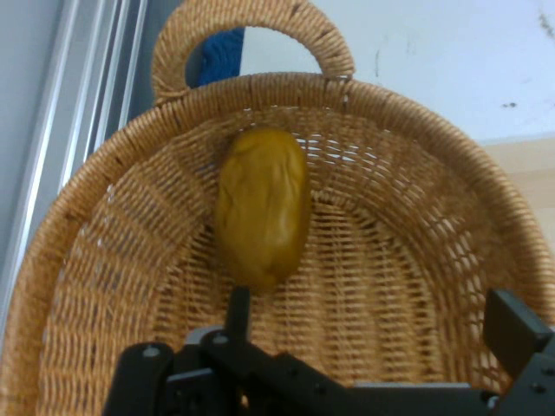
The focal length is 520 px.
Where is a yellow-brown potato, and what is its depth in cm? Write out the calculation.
Pixel: (263, 205)
Endpoints: (255, 289), (271, 128)
Size in pixels = √((271 − 255)² + (289 − 128)²) = 162 px
True size ≈ 8.9 cm
Distance = focal length × true size / size in pixels = 520 × 8.9 / 162 = 28.6 cm
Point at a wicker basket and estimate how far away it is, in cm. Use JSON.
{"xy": [421, 225], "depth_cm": 30.0}
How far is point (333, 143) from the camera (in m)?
0.300
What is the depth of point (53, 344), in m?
0.282
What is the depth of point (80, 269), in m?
0.295
